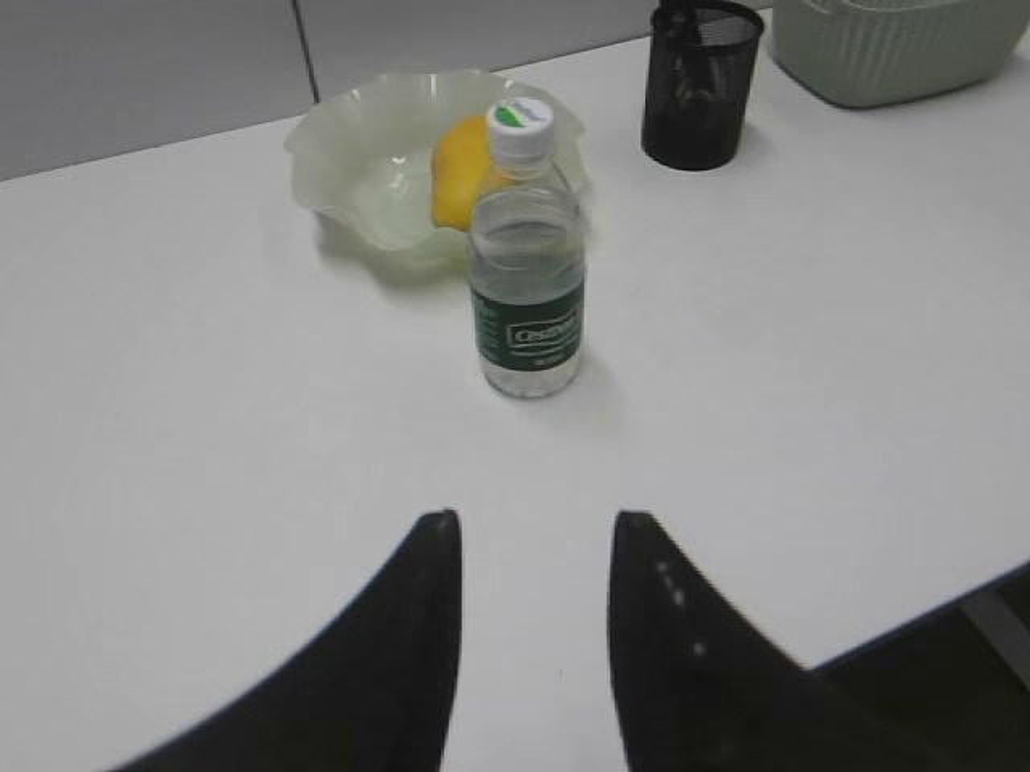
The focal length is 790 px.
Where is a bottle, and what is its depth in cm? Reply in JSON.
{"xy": [527, 269], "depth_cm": 38.8}
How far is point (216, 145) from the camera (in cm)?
65.0
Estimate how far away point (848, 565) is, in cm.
38.1
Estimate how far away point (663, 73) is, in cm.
57.6
